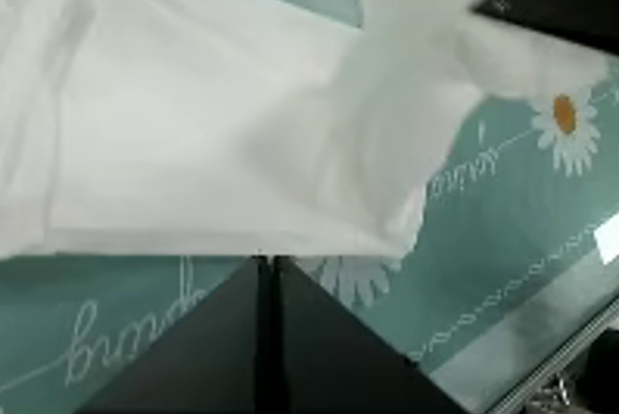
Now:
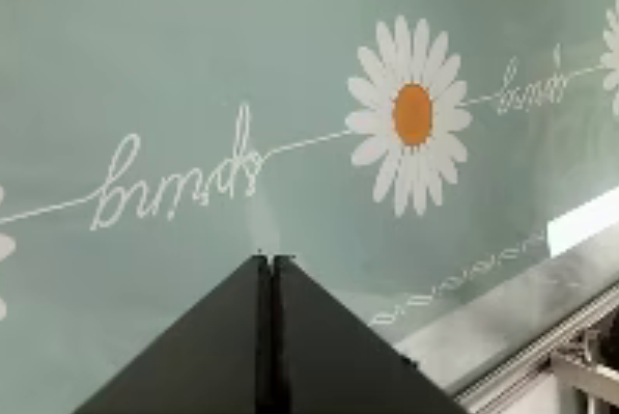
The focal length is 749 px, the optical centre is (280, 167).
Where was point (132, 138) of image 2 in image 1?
[89, 305]
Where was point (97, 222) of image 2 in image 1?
[70, 379]
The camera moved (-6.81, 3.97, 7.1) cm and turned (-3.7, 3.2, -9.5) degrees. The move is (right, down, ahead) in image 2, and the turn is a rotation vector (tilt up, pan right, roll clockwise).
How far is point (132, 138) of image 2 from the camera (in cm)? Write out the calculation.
Match in image 1: (89, 305)
Lens distortion: small
With the camera's turn undone = (89, 305) rotated by (3.7, -3.2, 9.5) degrees = (29, 221)
Disparity in x = 29 - 132 = -103 px
Pixels from centre = 29 - 280 = -251 px
Depth = (focal length * move right - pixels from centre * move ahead) / disparity = (749 * (-6.81) - (-251) * 7.1) / (-103) = (-5100.69 - (-1782.1)) / (-103) = -3318.59 / (-103) = 32.2 cm
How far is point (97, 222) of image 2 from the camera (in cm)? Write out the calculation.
Match in image 1: (70, 379)
Lens distortion: small
With the camera's turn undone = (70, 379) rotated by (3.7, -3.2, 9.5) degrees = (-1, 290)
Disparity in x = -1 - 97 = -98 px
Pixels from centre = -1 - 280 = -281 px
Depth = (focal length * move right - pixels from centre * move ahead) / disparity = (749 * (-6.81) - (-281) * 7.1) / (-98) = (-5100.69 - (-1995.1)) / (-98) = -3105.59 / (-98) = 31.7 cm
